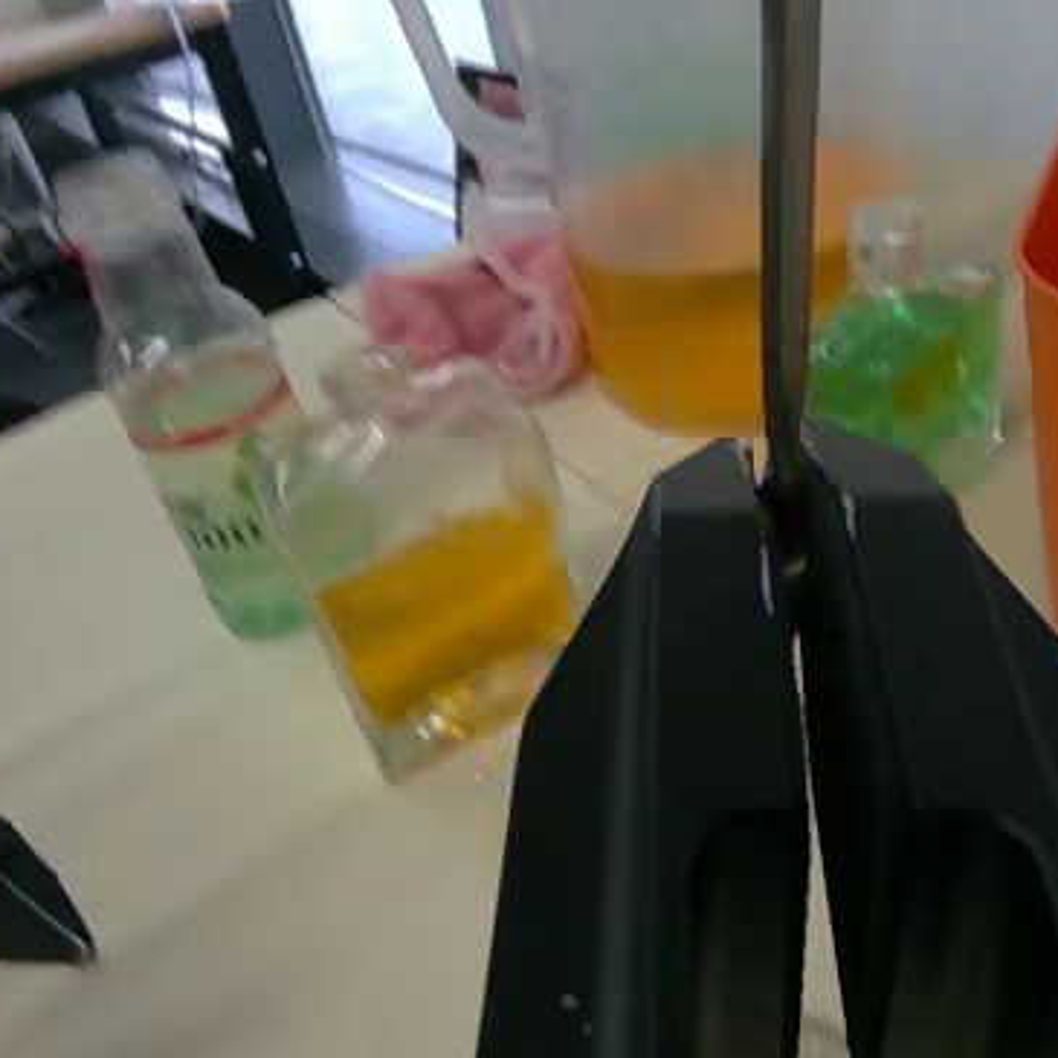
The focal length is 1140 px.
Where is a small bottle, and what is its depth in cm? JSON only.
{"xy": [192, 378], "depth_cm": 42.3}
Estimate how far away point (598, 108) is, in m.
0.51
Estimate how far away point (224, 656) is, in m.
0.47
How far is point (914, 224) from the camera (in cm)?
45.0
